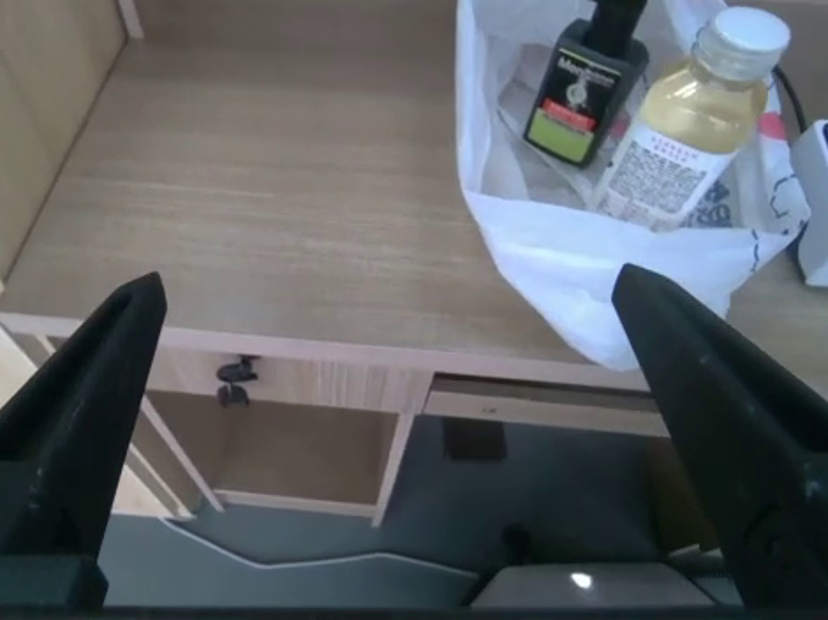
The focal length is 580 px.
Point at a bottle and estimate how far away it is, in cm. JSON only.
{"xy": [691, 129], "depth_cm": 32.8}
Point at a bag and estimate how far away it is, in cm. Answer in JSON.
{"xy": [562, 249], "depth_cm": 35.3}
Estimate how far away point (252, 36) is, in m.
0.596
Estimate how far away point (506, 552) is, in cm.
100.7
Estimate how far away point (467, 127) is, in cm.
38.2
